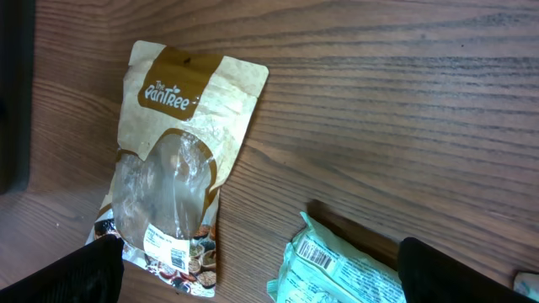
Input: In the robot's wrist image, does the tool tip move up or down to aim at the green packet?
[A] down
[B] up
Output: A
Input: Work out how far the green packet is from the camera's viewpoint.
[A] 11.7 cm
[B] 20.1 cm
Output: B
Input: Is the green packet positioned to the left or right of the gripper in this frame?
[A] left
[B] right
Output: B
